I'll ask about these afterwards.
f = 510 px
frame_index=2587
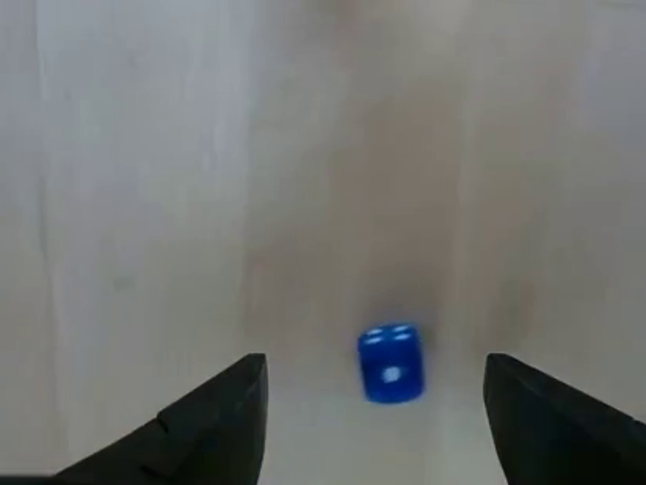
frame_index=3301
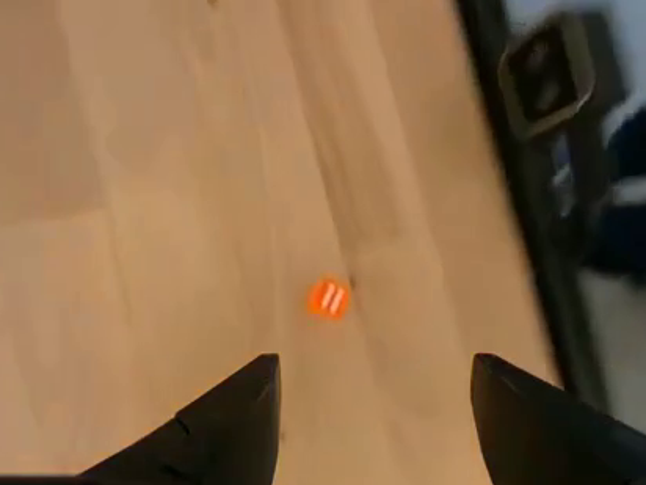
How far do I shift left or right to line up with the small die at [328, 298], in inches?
left: 0.3 inches
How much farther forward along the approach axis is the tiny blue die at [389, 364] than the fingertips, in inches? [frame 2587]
0.4 inches
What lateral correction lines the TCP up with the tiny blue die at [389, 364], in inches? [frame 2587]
right: 0.2 inches
